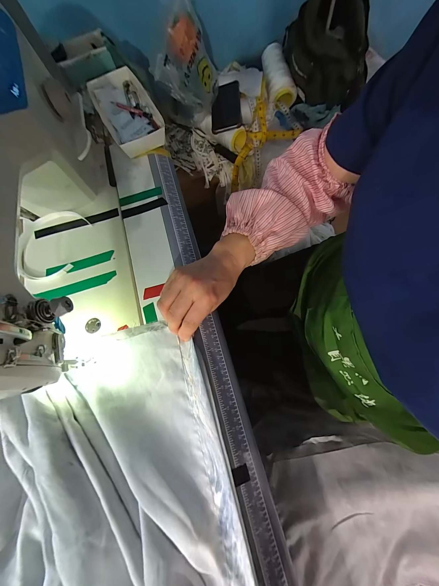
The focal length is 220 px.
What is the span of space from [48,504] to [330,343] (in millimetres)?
399

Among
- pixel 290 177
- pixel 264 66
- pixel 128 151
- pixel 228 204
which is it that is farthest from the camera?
pixel 264 66

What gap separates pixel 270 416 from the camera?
59.0cm

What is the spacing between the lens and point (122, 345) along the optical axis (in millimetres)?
313

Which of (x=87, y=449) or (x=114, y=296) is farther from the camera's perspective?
(x=114, y=296)

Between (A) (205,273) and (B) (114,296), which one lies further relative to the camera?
(B) (114,296)

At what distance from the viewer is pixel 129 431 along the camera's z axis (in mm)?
259

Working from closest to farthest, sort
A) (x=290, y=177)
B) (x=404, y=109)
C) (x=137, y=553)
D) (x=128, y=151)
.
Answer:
(x=404, y=109) < (x=137, y=553) < (x=290, y=177) < (x=128, y=151)

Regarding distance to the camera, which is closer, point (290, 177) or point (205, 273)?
point (205, 273)

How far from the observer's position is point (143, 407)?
0.917ft

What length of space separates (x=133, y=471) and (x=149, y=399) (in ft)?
0.237

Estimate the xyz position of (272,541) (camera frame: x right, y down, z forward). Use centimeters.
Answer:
(6.0, 27.8, 24.8)

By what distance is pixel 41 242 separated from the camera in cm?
38.4

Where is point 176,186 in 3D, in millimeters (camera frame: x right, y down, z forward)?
(-81, -200, 416)

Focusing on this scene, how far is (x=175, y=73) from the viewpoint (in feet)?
1.617

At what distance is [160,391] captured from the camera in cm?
28.7

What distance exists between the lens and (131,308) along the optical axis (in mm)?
330

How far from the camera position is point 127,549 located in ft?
0.715

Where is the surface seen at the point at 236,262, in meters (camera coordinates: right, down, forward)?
(0.023, -0.041, 0.301)

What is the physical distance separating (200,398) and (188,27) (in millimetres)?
713

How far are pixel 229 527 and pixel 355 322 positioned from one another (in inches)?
10.73

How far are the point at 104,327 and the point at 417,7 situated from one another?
1173 mm

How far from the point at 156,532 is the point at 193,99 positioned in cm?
77.5
